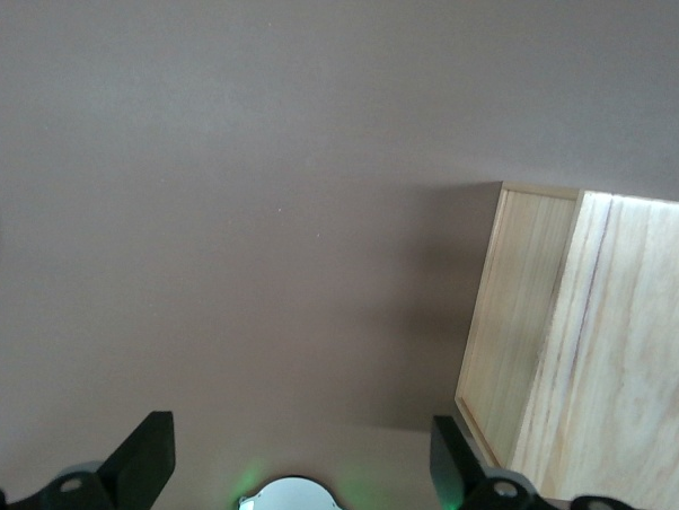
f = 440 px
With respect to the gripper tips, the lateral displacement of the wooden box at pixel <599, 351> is 11.3 in to the right.
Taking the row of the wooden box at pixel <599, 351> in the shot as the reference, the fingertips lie below it.
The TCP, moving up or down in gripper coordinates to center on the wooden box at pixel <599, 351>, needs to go 1.6 in down.
